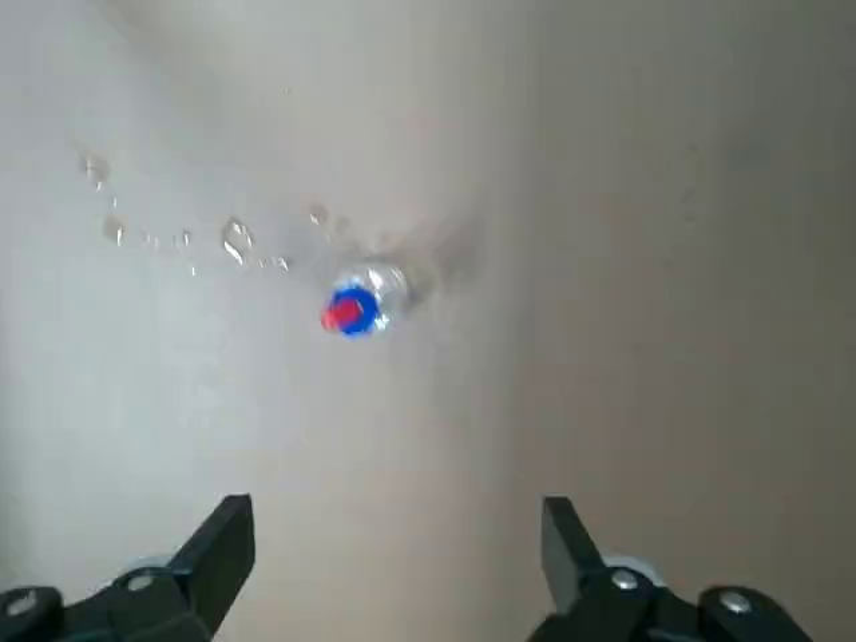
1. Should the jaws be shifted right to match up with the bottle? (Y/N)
N
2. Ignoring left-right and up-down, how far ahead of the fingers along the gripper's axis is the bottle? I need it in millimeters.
approximately 227mm
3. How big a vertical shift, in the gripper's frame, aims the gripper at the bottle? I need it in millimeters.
50mm up
